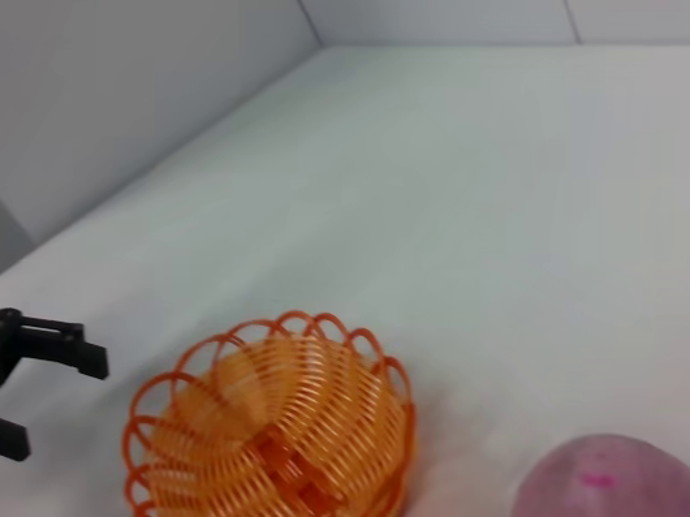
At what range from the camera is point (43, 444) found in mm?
494

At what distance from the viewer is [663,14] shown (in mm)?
520

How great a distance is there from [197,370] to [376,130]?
265 millimetres

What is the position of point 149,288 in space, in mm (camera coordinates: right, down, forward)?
(-151, 23, 605)

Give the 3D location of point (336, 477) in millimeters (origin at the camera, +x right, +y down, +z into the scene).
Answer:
(-4, 95, 345)

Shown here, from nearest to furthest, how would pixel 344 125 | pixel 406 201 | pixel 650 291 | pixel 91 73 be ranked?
1. pixel 650 291
2. pixel 406 201
3. pixel 344 125
4. pixel 91 73

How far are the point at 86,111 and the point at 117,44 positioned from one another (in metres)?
0.077

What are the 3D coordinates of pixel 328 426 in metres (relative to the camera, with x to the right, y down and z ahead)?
(-0.008, 0.078, 0.368)

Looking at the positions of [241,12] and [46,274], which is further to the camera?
[241,12]

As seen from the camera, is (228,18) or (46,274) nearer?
(46,274)

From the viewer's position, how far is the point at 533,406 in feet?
1.111

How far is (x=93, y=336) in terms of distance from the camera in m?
0.582

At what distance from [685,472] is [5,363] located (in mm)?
340

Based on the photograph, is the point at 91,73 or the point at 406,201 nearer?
the point at 406,201

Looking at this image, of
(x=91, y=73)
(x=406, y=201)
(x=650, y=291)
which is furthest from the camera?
(x=91, y=73)

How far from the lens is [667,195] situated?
40.9cm

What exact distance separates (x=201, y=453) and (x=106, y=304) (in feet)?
0.869

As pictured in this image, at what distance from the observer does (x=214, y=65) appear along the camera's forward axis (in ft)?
2.869

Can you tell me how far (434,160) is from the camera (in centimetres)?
55.6

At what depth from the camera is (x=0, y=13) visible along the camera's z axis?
758mm

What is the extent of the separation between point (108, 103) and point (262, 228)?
0.328m

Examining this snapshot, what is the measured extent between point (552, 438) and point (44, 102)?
2.151ft

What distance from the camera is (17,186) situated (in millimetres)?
805
